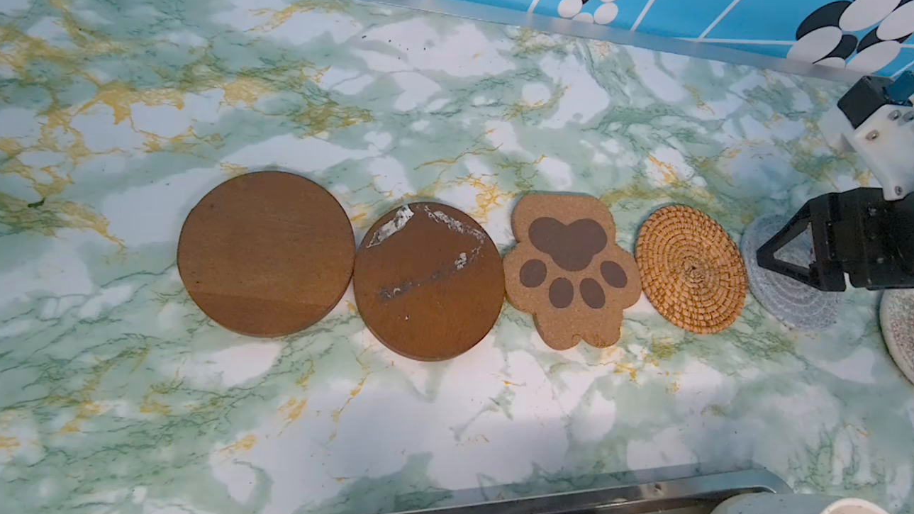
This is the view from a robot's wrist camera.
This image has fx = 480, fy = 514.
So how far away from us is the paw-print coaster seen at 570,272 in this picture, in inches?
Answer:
About 14.8 inches.
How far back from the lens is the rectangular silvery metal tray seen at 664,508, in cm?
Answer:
Looks like 33.4 centimeters.
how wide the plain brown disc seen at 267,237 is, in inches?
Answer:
roughly 4.3 inches
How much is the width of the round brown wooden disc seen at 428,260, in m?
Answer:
roughly 0.107 meters
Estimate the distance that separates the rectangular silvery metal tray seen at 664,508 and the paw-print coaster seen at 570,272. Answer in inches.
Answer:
It's about 6.7 inches.
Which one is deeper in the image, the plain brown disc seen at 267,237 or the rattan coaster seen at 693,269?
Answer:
The farther one is the rattan coaster.
